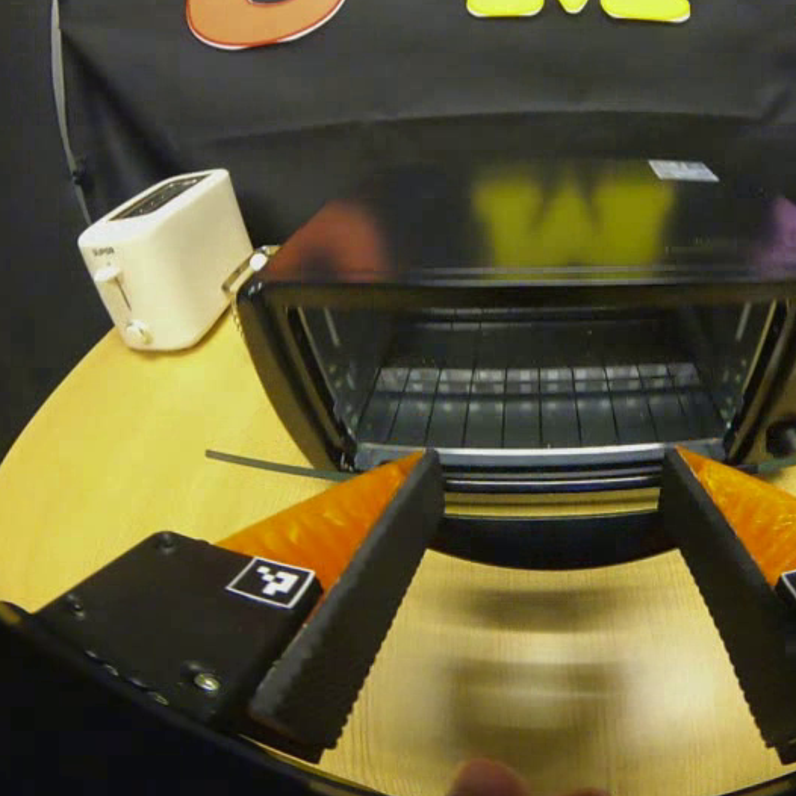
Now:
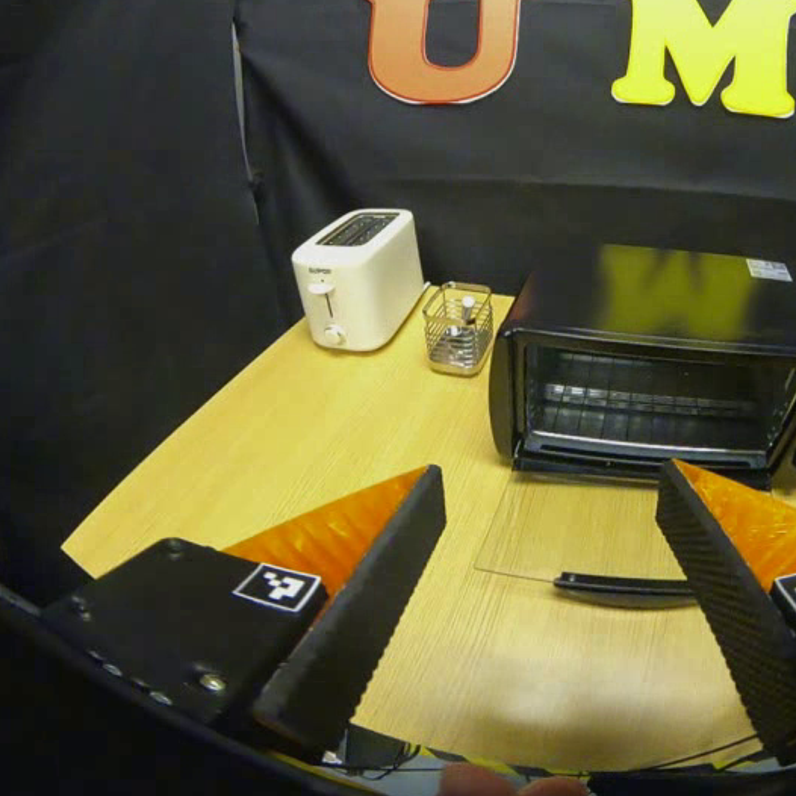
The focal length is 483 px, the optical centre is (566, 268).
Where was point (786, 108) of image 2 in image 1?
[679, 11]
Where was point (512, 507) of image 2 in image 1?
hidden
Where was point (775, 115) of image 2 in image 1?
[667, 19]
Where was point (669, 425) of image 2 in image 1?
[569, 411]
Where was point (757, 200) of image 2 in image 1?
[652, 119]
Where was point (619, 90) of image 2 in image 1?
[476, 2]
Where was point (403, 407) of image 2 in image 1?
[222, 421]
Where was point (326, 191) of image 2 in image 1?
[152, 167]
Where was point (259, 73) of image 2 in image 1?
[77, 48]
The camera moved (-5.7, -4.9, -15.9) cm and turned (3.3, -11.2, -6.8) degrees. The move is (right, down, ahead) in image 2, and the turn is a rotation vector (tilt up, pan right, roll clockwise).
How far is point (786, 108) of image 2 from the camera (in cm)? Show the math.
In image 1: (679, 11)
Lens distortion: too large to triangulate
Depth ~ 75.3 cm
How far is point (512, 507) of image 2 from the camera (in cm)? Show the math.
In image 1: hidden, so can't triangulate
Depth ~ 40.0 cm
